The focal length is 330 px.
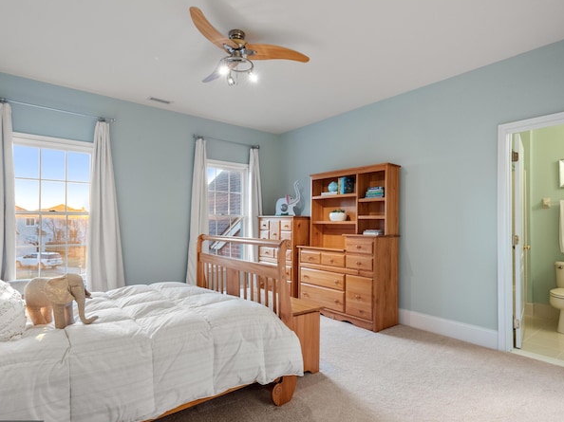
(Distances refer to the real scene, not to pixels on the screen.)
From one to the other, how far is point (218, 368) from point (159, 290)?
97 cm

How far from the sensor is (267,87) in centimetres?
368

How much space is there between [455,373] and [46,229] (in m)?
4.30

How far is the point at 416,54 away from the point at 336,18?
0.97m

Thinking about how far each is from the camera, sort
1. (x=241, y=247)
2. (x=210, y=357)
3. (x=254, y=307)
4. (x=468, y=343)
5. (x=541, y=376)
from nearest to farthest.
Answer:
1. (x=210, y=357)
2. (x=254, y=307)
3. (x=541, y=376)
4. (x=468, y=343)
5. (x=241, y=247)

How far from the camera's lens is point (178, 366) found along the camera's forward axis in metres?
1.68

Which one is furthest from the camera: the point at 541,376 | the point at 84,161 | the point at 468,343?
the point at 84,161

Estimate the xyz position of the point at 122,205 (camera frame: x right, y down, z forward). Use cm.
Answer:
(-198, -7, 398)

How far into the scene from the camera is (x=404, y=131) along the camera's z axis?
3.92m

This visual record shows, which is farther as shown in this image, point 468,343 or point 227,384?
point 468,343

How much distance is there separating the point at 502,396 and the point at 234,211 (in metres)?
3.95

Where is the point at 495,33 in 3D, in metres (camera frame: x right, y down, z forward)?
(1.70, -1.42, 2.68)

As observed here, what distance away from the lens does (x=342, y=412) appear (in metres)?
2.04

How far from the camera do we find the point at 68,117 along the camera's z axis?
12.0 ft

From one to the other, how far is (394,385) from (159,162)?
3674 millimetres

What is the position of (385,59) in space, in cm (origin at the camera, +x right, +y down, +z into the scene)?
(96, -140, 306)

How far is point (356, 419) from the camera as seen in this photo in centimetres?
196

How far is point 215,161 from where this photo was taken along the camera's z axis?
4888 mm

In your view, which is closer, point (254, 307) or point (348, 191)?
point (254, 307)

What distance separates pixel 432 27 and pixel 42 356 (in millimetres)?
3258

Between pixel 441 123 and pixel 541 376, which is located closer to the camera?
pixel 541 376

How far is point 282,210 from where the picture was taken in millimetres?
5038

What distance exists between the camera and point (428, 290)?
3.64 metres
